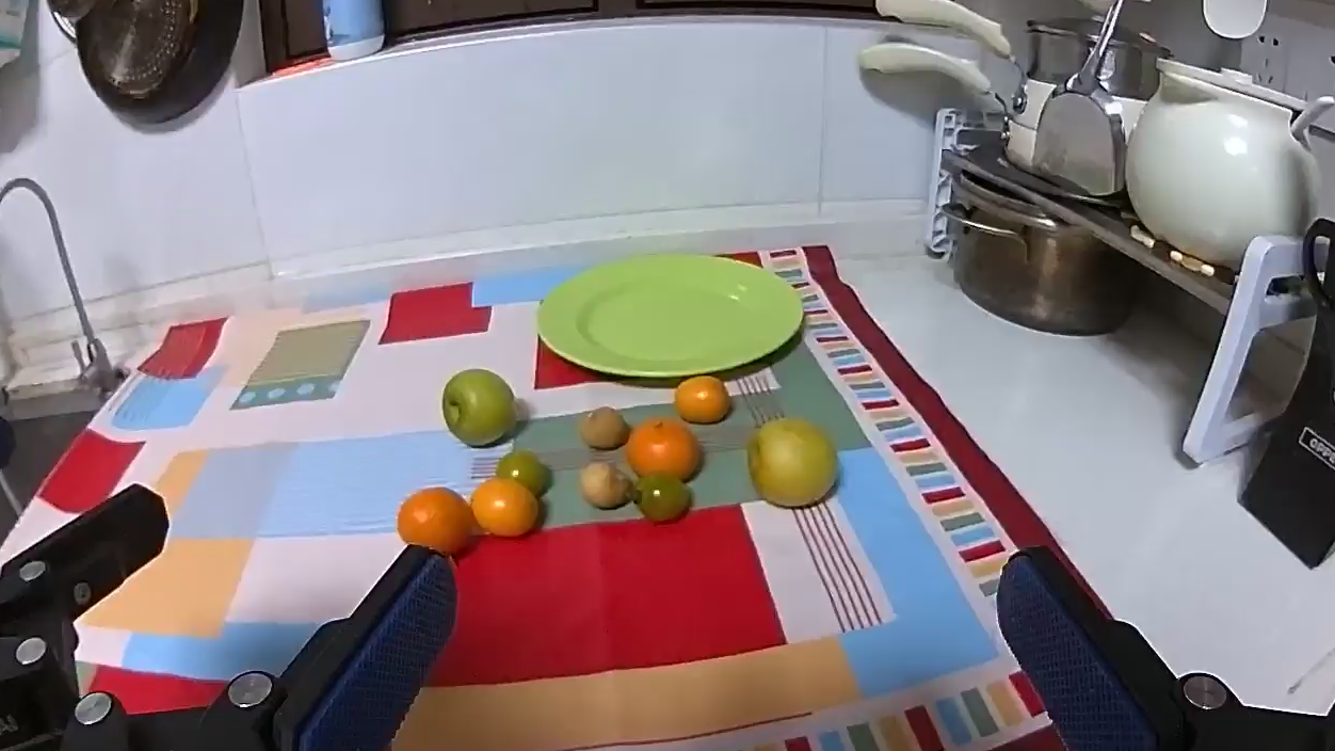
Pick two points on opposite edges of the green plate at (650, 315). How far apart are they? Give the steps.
Physical size ≈ 21.8 cm
Opposite edges: (539, 316), (801, 316)
Apparent size = 801 − 539 = 262 px
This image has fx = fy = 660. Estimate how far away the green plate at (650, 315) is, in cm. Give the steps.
Depth = focal length × physical size / apparent size = 660 × 21.8 / 262 = 54.9 cm
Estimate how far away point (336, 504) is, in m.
0.351
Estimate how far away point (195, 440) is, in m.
0.394
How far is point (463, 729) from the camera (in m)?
0.233
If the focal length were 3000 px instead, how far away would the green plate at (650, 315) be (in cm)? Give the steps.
Depth = focal length × physical size / apparent size = 3000 × 21.8 / 262 = 249.6 cm
